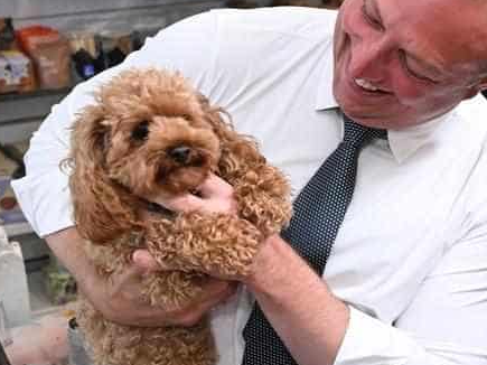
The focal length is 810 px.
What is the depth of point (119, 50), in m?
3.129
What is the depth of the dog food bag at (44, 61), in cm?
303.1
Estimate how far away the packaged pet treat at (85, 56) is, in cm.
309.6
